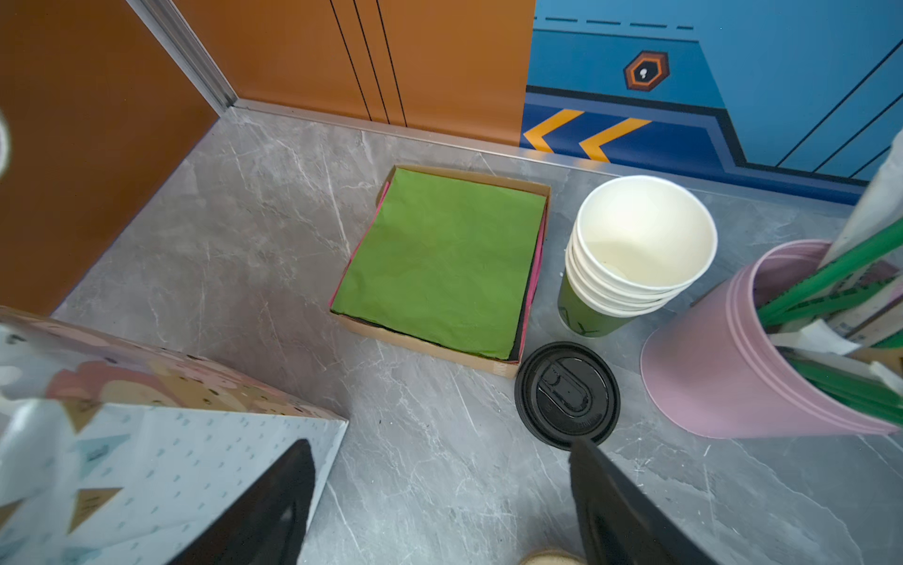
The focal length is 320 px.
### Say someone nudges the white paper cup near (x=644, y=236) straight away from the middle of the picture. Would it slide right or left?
Right.

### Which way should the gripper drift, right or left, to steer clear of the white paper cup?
Left.

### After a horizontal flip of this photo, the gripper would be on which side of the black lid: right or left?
Right.

